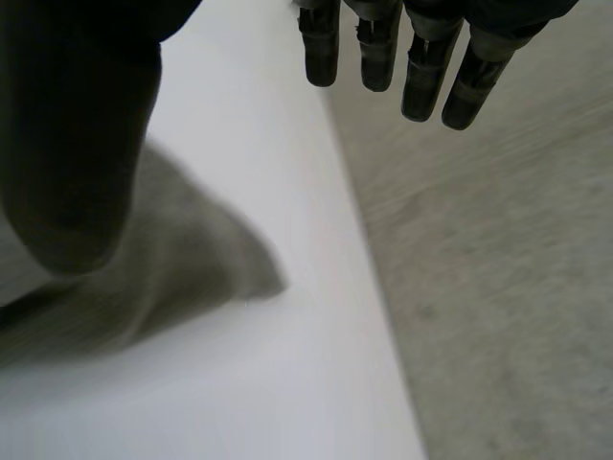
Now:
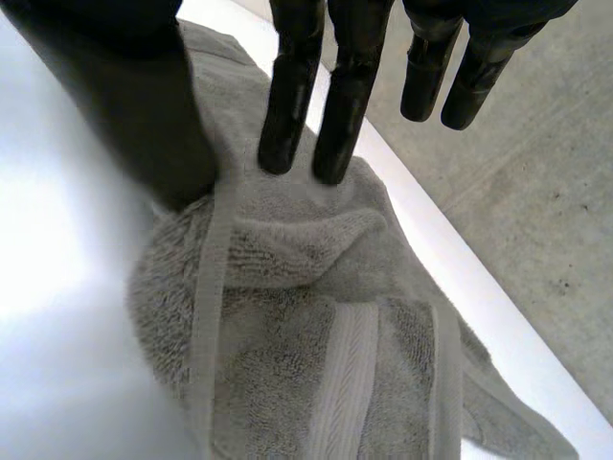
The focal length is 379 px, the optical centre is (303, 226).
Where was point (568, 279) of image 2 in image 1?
[433, 308]
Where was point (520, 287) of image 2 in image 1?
[396, 303]
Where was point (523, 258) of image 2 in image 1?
[407, 278]
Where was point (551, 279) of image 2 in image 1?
[421, 303]
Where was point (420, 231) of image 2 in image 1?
[317, 228]
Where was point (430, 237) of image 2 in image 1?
[327, 236]
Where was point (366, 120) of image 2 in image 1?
[324, 106]
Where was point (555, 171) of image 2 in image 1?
[458, 211]
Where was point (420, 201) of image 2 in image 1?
[339, 200]
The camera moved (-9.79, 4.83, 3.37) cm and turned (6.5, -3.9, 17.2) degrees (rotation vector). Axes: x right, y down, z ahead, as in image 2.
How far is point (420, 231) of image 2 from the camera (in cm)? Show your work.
Same point in image 1: (317, 228)
Lens distortion: small
Without the rotation = (317, 228) rotated by (-6.5, 3.9, -17.2) degrees = (349, 263)
Disparity in x = 349 - 420 = -71 px
Pixels from centre = 349 - 303 = 46 px
Depth = (focal length · move right - pixels from centre · move ahead) / disparity = (379 · (-9.79) - 46 · 3.37) / (-71) = (-3710.41 - 155.02) / (-71) = -3865.43 / (-71) = 54.4 cm
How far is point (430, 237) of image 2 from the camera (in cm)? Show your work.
Same point in image 1: (327, 236)
Lens distortion: small
Without the rotation = (327, 236) rotated by (-6.5, 3.9, -17.2) degrees = (361, 267)
Disparity in x = 361 - 430 = -69 px
Pixels from centre = 361 - 303 = 58 px
Depth = (focal length · move right - pixels from centre · move ahead) / disparity = (379 · (-9.79) - 58 · 3.37) / (-69) = (-3710.41 - 195.46) / (-69) = -3905.87 / (-69) = 56.6 cm
